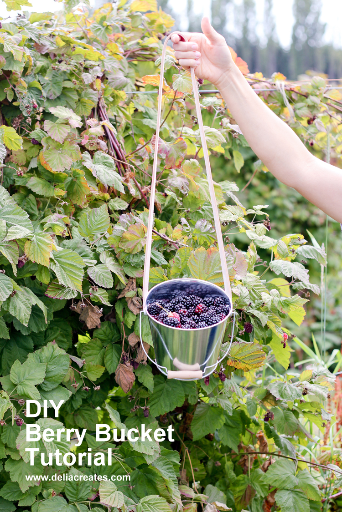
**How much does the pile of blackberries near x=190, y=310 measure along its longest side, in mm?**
About 153 millimetres

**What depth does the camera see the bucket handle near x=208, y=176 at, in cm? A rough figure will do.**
About 113 centimetres

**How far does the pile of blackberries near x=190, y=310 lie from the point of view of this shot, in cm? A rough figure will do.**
About 114 centimetres

